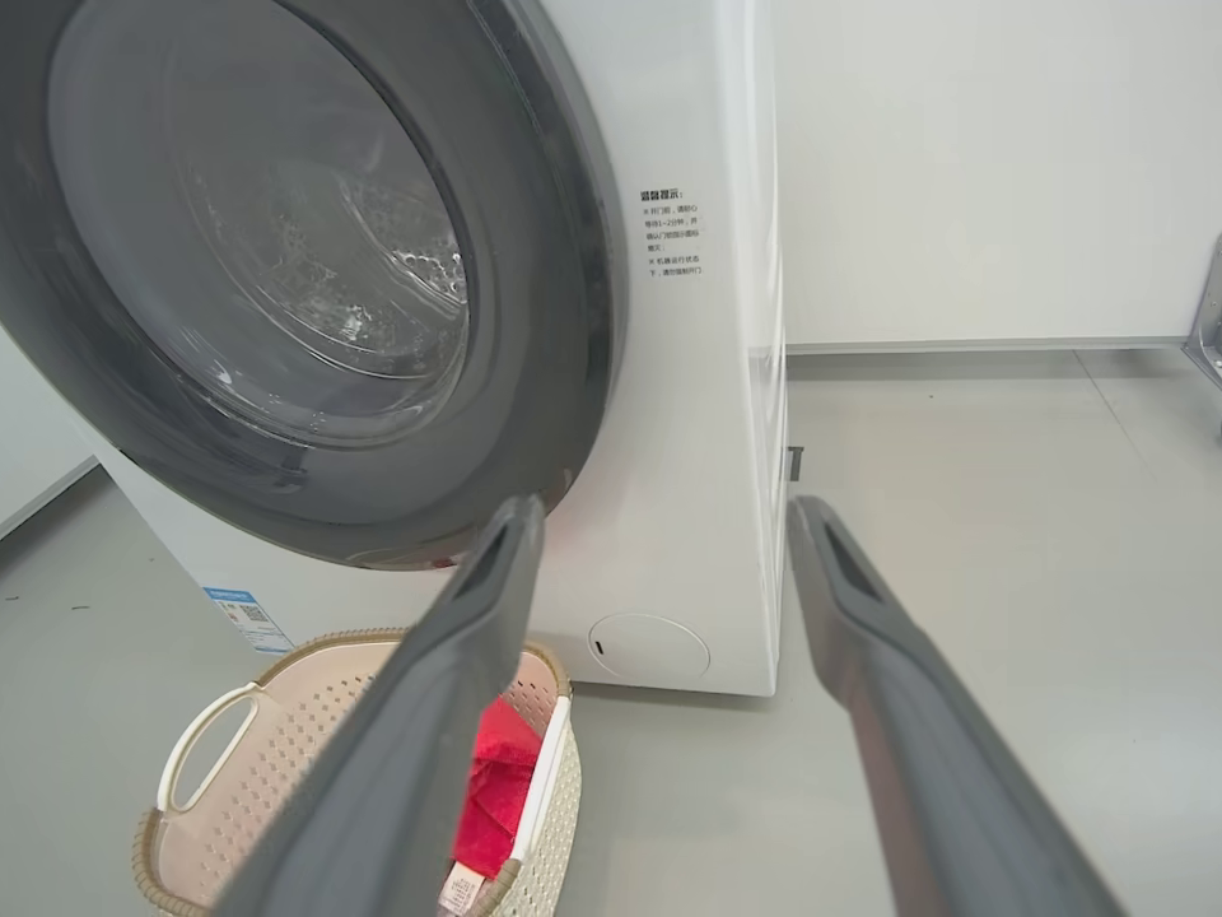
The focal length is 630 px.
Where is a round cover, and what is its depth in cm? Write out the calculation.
Pixel: (648, 647)
Endpoints: (592, 650), (708, 650)
Span in the image = 708 − 592 = 116 px
Physical span ≈ 10.5 cm
Distance from the camera = focal length × physical span ÷ span in the image = 630 × 10.5 ÷ 116 = 57.0 cm
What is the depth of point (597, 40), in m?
0.28
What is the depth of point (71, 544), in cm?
103.8
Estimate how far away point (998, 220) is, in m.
0.80
